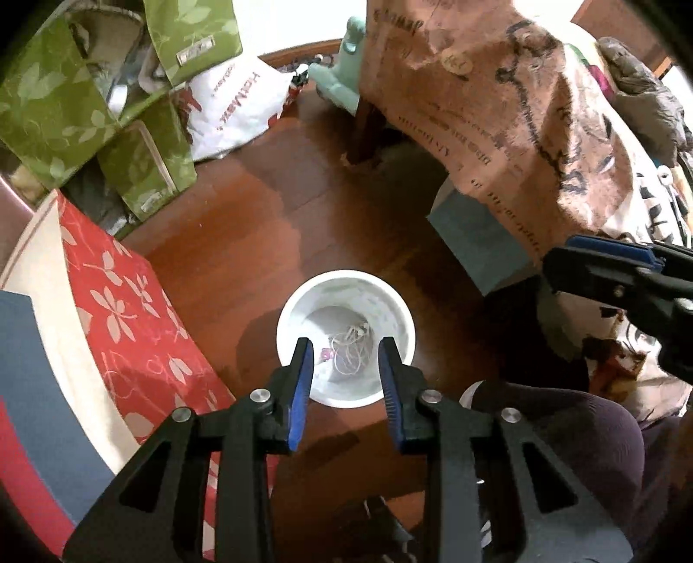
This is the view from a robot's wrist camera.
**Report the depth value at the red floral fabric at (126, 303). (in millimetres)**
Approx. 277 millimetres

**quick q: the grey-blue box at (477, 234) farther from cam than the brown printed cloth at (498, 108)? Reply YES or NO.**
YES

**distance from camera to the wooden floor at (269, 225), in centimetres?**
Approx. 56.8 centimetres

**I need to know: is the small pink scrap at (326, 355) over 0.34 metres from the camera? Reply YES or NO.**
YES

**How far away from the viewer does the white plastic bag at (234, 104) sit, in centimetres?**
Approx. 50.3 centimetres

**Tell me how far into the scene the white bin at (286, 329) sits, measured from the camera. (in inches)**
Approx. 13.6 inches

